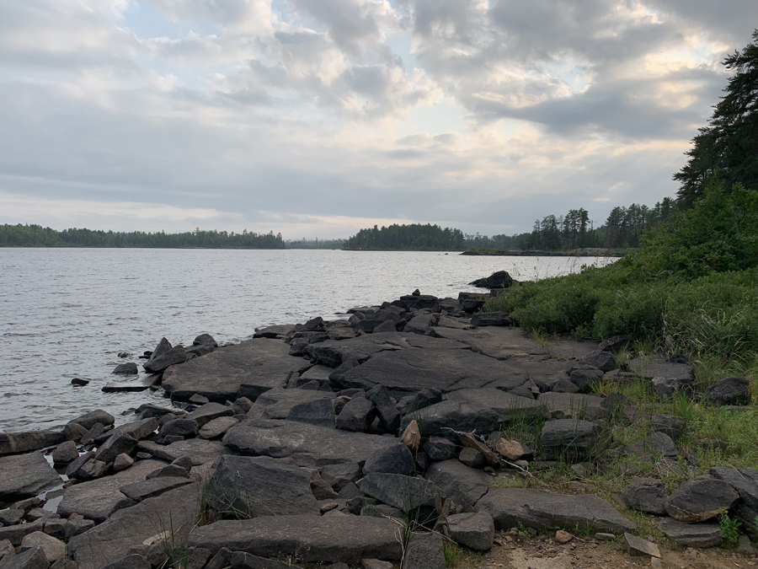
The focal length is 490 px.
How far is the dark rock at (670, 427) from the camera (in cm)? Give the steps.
Edge pixels: (653, 425), (684, 425)
True size: about 32.9 cm
Size in the image = 684 - 653 = 31 px
Distance from the camera = focal length * true size / size in the image = 490 * 32.9 / 31 = 520.0 cm
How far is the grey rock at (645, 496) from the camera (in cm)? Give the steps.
Edge pixels: (623, 496), (667, 496)
True size: about 34.5 cm
Size in the image = 667 - 623 = 44 px
Distance from the camera = focal length * true size / size in the image = 490 * 34.5 / 44 = 384.2 cm
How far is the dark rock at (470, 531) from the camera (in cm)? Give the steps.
Edge pixels: (447, 531), (494, 531)
True size: about 33.4 cm
Size in the image = 494 - 447 = 47 px
Distance from the camera = focal length * true size / size in the image = 490 * 33.4 / 47 = 348.2 cm
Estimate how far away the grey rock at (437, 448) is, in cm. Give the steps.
Edge pixels: (423, 447), (456, 447)
True size: about 32.5 cm
Size in the image = 456 - 423 = 33 px
Distance from the camera = focal length * true size / size in the image = 490 * 32.5 / 33 = 482.6 cm
